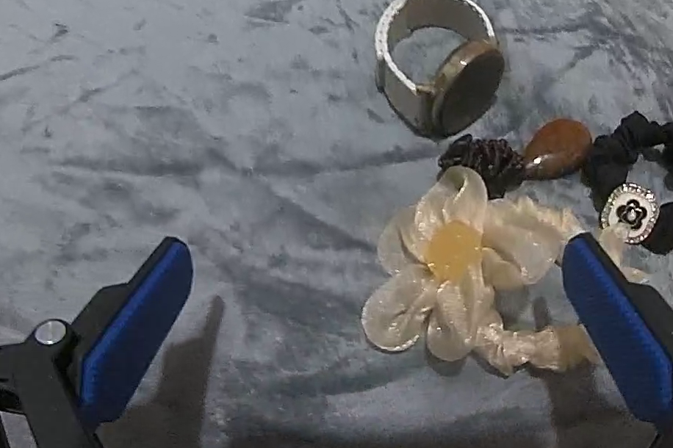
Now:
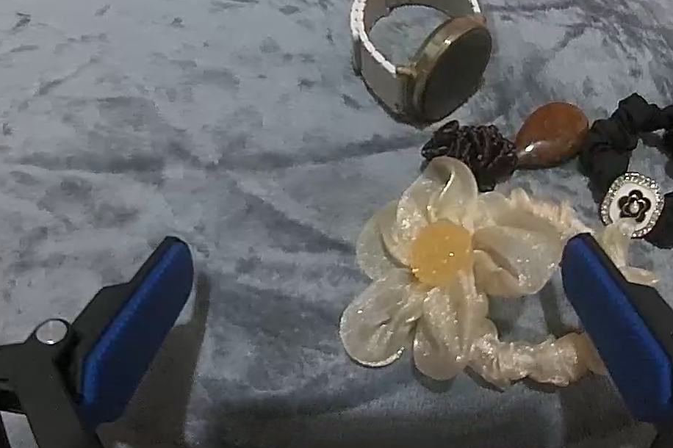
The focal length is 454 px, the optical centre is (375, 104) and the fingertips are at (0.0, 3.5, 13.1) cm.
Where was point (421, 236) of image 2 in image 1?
[436, 235]
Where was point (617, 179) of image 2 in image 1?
[616, 189]
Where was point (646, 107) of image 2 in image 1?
[646, 124]
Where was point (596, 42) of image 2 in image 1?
[602, 63]
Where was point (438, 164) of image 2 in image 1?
[453, 172]
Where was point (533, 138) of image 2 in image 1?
[541, 151]
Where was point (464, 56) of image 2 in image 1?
[479, 76]
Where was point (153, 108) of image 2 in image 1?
[192, 117]
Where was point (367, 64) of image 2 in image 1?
[390, 82]
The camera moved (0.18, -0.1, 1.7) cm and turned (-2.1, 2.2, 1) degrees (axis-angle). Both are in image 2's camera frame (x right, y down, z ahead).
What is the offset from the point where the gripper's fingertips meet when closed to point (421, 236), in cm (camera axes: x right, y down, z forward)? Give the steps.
In image 1: (436, 235)
Lens distortion: small
Without the rotation = (436, 235) rotated by (2.1, -2.2, -1) degrees = (420, 216)
Disparity in y = 216 - 236 = -20 px
Pixels from centre = 216 - 104 = 112 px
Depth = (focal length * move down - pixels from centre * move ahead) / disparity = (454 * (-0.1) - 112 * 1.7) / (-20) = (-45.4 - 190.4) / (-20) = -235.8 / (-20) = 11.8 cm
Right of the camera = (x - centre x) * depth / focal length = (421 - 375) * 11.8 / 454 = 1.2 cm
Down from the camera = (y - centre y) * depth / focal length = (236 - 104) * 11.8 / 454 = 3.4 cm
Offset = (right, down, depth) - fingertips = (1.2, 3.4, 11.8) - (0.0, 3.5, 13.1) = (1.2, -0.1, -1.3) cm
Would closing now pinch that exact spot? yes
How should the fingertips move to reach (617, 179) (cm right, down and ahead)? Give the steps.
In image 1: (616, 189)
Lens distortion: too large to triangulate
Estimated depth ~ 14.4 cm
Right of the camera ~ 8.6 cm
Down from the camera ~ 2.7 cm
Offset = (right, down, depth) - fingertips = (8.6, 2.7, 14.4) - (0.0, 3.5, 13.1) = (8.6, -0.8, 1.3) cm
Would closing now pinch that exact spot? no
